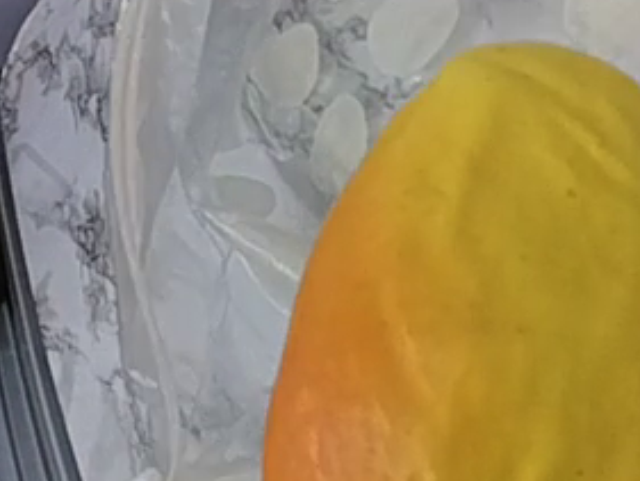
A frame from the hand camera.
whats closer to the camera the point at (274, 128) or the point at (363, 359) the point at (363, 359)
Please compute the straight-line distance between the point at (363, 359) and the point at (274, 128). (in cm) roughly 19.0 cm
Depth of the point at (452, 7) from the viewer (cm)? roughly 21.1 cm
Which is the more distant of the point at (279, 397) and the point at (263, 160)? the point at (263, 160)
Please report the distance between the lens and the point at (64, 304). (in cm) roughly 35.5 cm
Measure the point at (64, 304) to the point at (279, 397), straight line. (in cm) roughly 29.5 cm
Let me know the depth of the point at (222, 461). (in cm) roughly 23.2 cm
